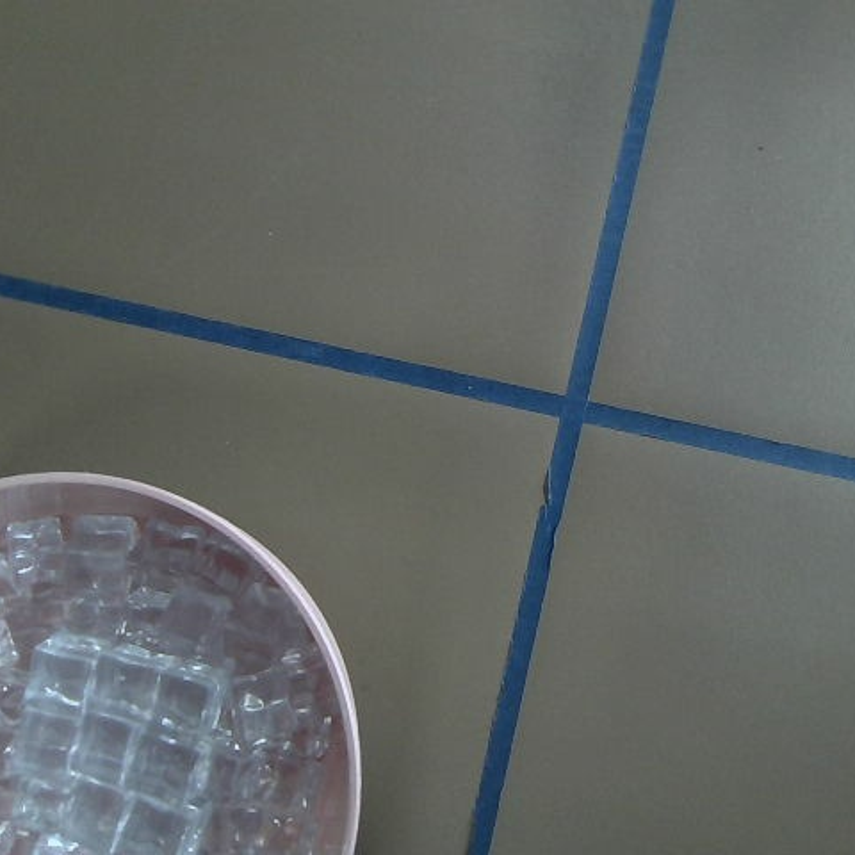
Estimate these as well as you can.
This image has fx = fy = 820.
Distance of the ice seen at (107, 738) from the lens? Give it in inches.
11.9 inches
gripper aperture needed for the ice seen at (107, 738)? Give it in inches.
0.8 inches
